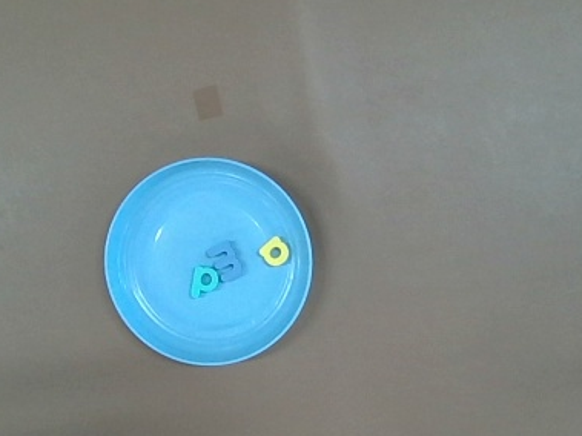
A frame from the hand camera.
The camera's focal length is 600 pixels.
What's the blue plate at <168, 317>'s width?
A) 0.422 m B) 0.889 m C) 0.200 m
C
